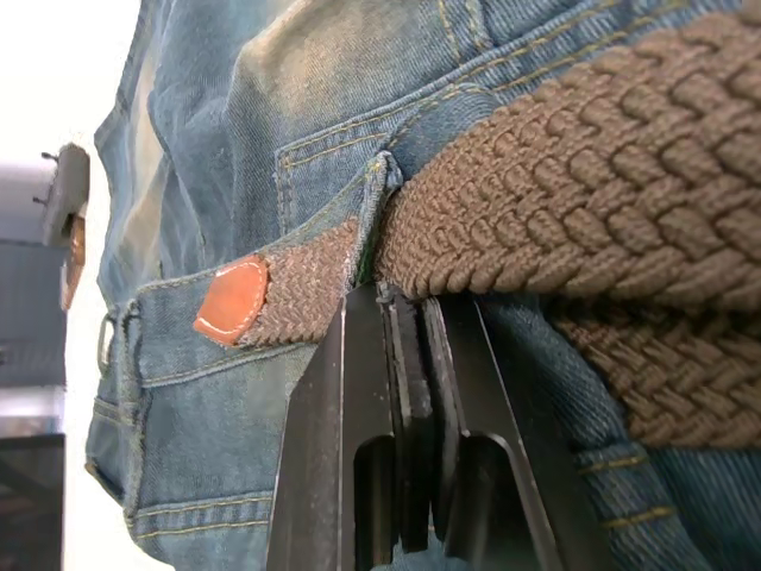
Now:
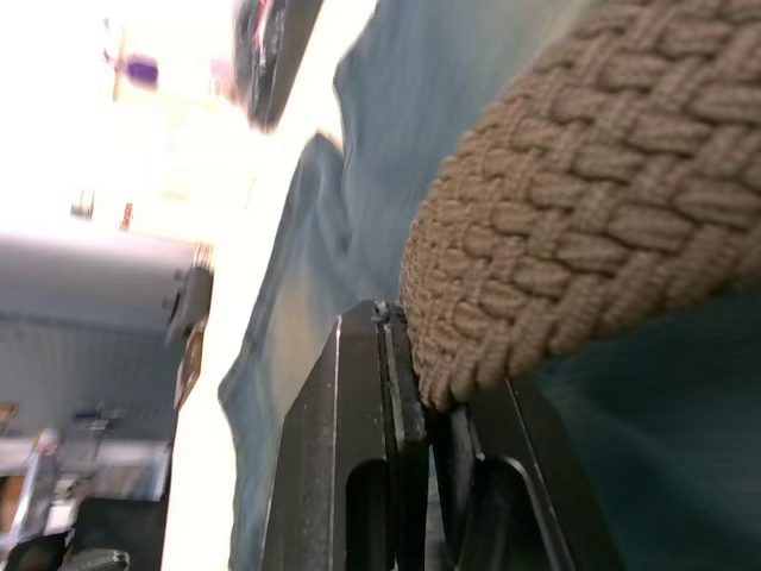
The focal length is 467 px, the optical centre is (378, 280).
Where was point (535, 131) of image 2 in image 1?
moved
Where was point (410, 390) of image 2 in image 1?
on the gripper
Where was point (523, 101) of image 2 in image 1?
moved
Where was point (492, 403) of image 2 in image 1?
on the gripper
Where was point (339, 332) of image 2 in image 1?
on the gripper
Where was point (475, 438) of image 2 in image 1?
on the gripper
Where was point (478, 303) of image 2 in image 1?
moved
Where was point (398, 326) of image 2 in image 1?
on the gripper
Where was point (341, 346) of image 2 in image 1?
on the gripper
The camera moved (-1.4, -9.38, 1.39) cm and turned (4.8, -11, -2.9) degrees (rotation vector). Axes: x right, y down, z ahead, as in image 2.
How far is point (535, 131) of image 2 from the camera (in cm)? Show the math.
Match in image 1: it moved, so can't triangulate
Depth ~ 5.8 cm
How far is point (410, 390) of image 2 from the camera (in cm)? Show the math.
Match in image 1: it moves with the camera, so can't triangulate
Depth ~ 6.5 cm
